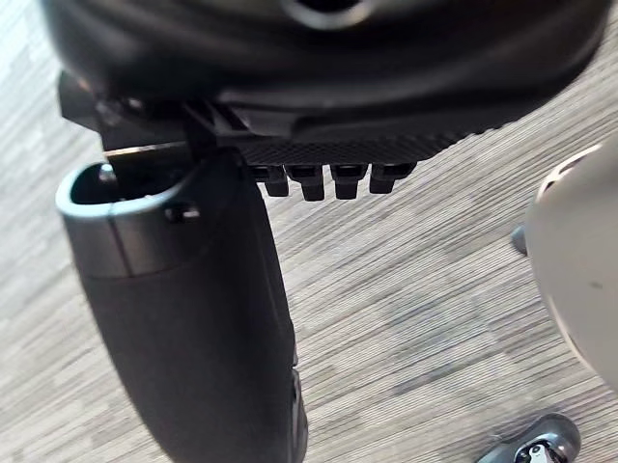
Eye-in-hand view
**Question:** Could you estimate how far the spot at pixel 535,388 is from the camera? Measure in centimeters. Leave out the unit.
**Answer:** 50.8

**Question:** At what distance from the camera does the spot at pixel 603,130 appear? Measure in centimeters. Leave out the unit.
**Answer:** 52.6

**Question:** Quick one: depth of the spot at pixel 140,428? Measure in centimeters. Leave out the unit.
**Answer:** 78.7

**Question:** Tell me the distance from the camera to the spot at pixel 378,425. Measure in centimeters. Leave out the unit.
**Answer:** 59.0

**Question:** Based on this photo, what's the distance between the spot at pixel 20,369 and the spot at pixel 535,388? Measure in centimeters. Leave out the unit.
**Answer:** 153.1

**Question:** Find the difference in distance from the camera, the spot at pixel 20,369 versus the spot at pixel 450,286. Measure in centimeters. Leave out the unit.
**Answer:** 42.2

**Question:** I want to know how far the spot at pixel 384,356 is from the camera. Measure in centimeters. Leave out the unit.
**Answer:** 60.5

